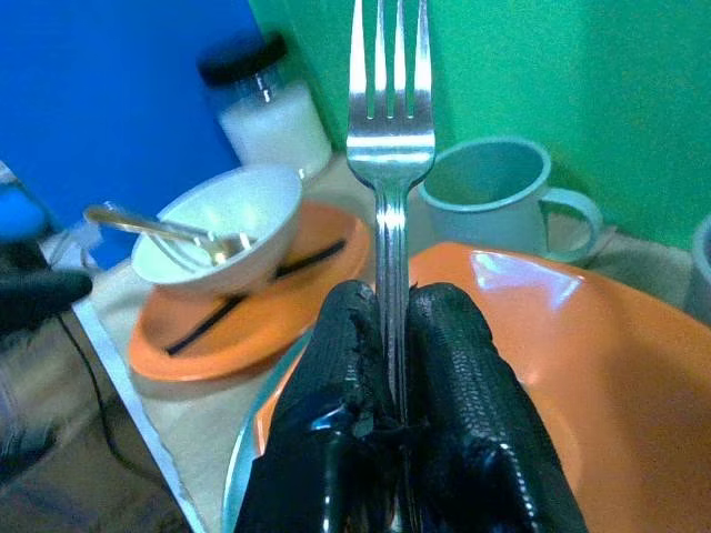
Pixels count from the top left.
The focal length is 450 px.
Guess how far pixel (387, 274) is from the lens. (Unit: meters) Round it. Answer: 0.10 meters
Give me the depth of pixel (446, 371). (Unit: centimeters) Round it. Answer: 7 centimeters
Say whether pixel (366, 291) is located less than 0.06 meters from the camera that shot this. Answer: no
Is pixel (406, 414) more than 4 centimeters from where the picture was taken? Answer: yes
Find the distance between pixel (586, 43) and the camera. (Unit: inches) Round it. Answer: 10 inches
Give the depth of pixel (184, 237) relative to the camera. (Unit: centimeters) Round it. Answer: 41 centimeters
